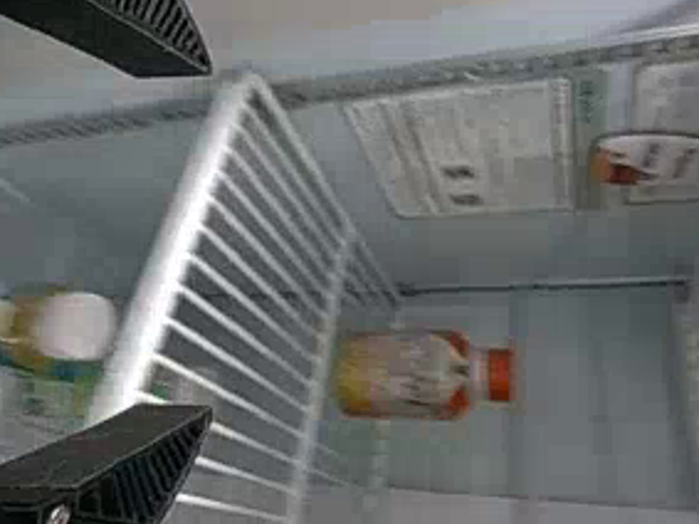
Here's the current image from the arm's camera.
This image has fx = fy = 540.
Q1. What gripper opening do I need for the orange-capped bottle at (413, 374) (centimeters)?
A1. 5.8 centimeters

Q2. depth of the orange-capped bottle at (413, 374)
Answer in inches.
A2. 14.7 inches

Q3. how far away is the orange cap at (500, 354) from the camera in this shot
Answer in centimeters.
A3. 37.8 centimeters

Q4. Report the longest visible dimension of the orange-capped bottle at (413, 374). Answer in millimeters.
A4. 122 millimeters

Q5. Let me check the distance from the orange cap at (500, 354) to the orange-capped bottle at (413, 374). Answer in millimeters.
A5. 62 millimeters

